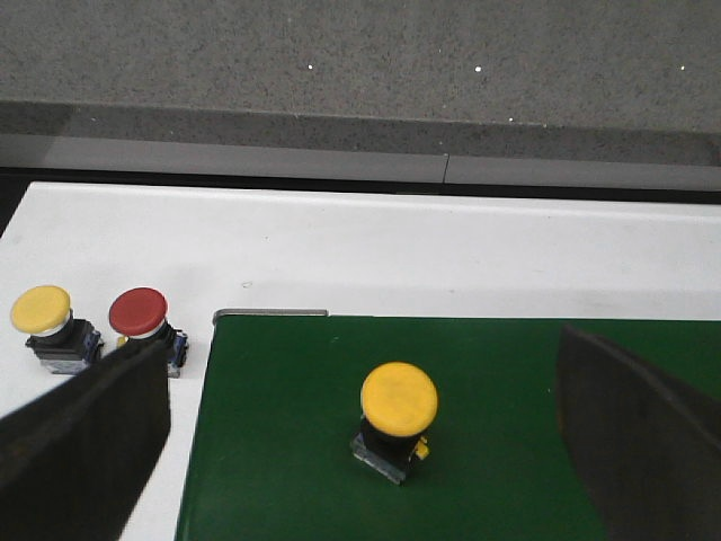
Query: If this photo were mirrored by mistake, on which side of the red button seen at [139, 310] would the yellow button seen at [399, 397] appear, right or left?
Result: left
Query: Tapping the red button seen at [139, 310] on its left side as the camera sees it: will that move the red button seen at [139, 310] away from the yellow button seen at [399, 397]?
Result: no
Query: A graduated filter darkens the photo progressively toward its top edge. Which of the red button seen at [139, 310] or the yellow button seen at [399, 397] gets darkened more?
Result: the red button
